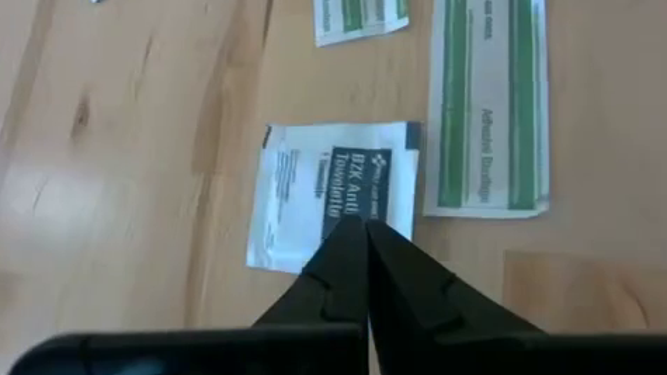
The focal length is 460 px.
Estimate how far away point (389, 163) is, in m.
0.143
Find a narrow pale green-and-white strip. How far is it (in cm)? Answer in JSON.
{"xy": [489, 80], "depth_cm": 14.1}
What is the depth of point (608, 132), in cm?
12.6
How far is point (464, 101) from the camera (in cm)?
14.2
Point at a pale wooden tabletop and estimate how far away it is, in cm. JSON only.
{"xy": [128, 155], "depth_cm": 18.0}
